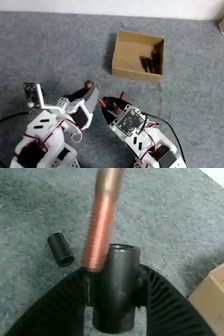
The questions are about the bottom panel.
- 9 mm of clearance, enough for the loose black sleeve seen at <59, 250>? True or false?
- False
- What is the maximum extent of the loose black sleeve seen at <59, 250>? No need to be exact.
- 38 mm
- how far away is the loose black sleeve seen at <59, 250> from the camera in this shot
No need to be exact.
- 278 mm
